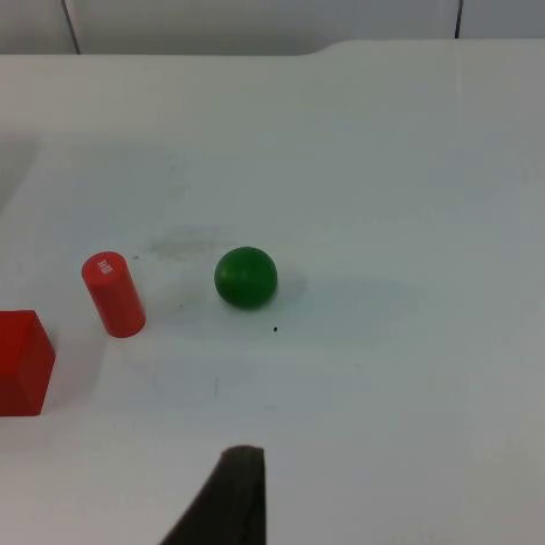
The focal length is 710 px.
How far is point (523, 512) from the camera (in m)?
0.404
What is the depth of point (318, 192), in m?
0.590
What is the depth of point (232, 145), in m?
0.635
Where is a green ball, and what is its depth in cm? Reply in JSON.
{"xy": [245, 271], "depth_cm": 48.6}
